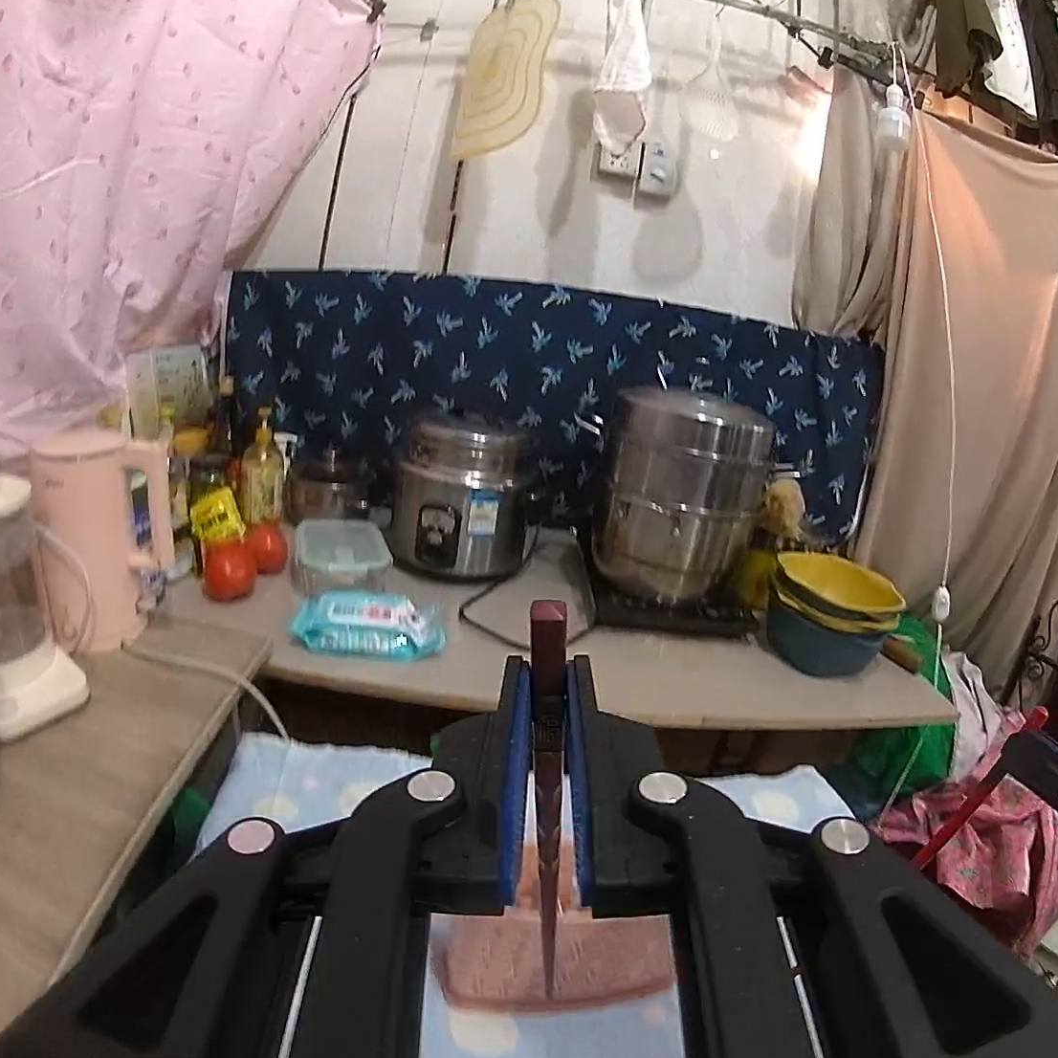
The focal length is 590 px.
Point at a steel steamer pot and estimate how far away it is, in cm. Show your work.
Location: (687, 461)
Endpoints: (668, 603), (695, 393)
Size in the image = sqrt((695 - 668)**2 + (603 - 393)**2) = 212 px
Physical size ~ 33.4 cm
Distance = focal length * physical size / size in the image = 590 * 33.4 / 212 = 93.0 cm
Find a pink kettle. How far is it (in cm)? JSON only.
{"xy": [80, 473], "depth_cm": 48.5}
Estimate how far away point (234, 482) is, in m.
0.982
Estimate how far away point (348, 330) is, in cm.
112.1
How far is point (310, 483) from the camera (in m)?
1.062
